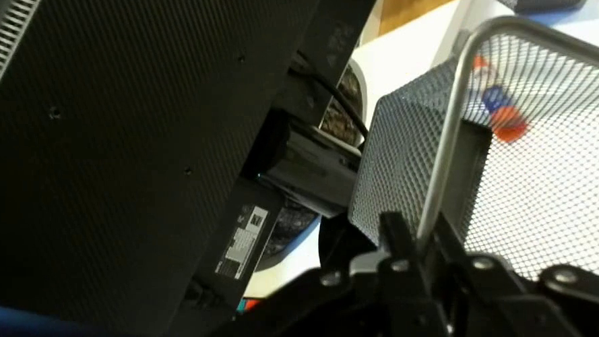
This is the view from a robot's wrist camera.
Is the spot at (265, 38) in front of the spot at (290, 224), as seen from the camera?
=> Yes.
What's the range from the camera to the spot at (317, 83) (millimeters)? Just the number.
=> 488
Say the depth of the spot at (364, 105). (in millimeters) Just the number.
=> 644
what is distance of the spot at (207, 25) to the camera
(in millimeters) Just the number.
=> 387
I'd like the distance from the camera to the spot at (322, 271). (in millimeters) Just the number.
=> 122
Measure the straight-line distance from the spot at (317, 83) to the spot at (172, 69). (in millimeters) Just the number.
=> 158
